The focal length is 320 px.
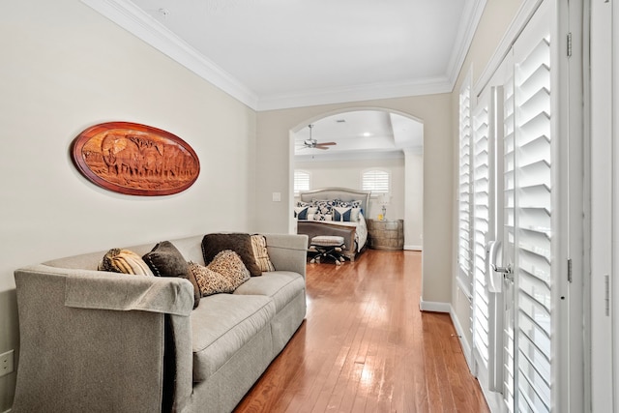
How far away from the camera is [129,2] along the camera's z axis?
2.21m

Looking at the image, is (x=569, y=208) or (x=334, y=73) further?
(x=334, y=73)

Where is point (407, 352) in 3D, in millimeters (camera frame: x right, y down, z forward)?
(768, 1143, 2494)

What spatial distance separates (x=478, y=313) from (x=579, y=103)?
1.50 m

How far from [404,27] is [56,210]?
2733mm

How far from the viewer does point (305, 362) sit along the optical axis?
233cm

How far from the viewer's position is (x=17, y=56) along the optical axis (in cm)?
167

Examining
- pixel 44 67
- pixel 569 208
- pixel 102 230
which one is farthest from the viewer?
pixel 102 230

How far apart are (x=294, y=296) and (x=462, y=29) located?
8.35 feet

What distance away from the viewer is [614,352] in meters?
0.75

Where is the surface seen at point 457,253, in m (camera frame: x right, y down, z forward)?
(1.37, 0.44, 2.95)

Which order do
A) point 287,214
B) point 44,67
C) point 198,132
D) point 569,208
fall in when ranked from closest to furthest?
point 569,208 → point 44,67 → point 198,132 → point 287,214

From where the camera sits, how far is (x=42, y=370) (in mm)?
1518

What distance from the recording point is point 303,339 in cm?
274

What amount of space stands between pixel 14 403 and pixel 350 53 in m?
3.30

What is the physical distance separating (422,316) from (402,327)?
0.42m

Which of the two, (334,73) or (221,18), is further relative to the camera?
(334,73)

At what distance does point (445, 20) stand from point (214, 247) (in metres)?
2.61

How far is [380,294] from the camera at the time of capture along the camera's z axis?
13.4ft

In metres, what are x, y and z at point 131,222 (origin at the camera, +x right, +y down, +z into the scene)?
(-1.32, 0.12, 2.36)

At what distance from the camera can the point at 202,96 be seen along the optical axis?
10.5 ft

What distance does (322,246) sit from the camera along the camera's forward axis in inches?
245

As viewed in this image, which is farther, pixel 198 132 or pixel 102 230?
pixel 198 132
